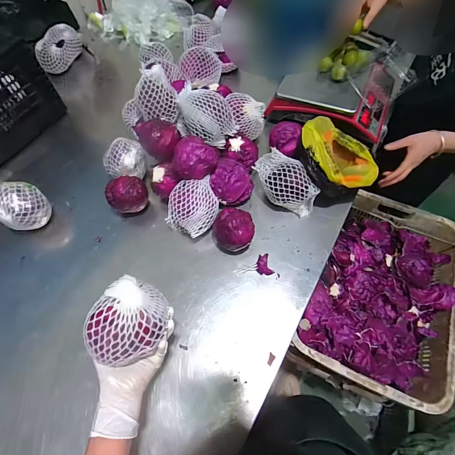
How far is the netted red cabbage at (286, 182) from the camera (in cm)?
68.1
